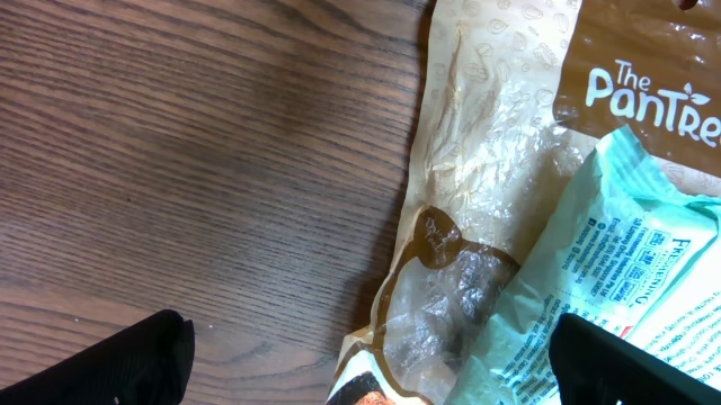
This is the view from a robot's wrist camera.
> How much is the distance from the point at <462, 70> to the point at <219, 47>?
Options: 8.9 cm | 17.8 cm
8.9 cm
> Which lies at the greater depth: the point at <670, 287> or the point at <121, 280>?
Options: the point at <670, 287> | the point at <121, 280>
the point at <121, 280>
> Under 6.7 cm from the camera, the point at <462, 70>?
Options: No | Yes
No
> How far is the point at <293, 353> away from the point at <561, 18>?
Options: 9.2 cm | 18.0 cm
18.0 cm
> What depth would a depth sensor at the camera report for the point at <561, 18>?
Options: 11.3 cm | 5.9 cm | 1.6 cm | 3.1 cm
11.3 cm
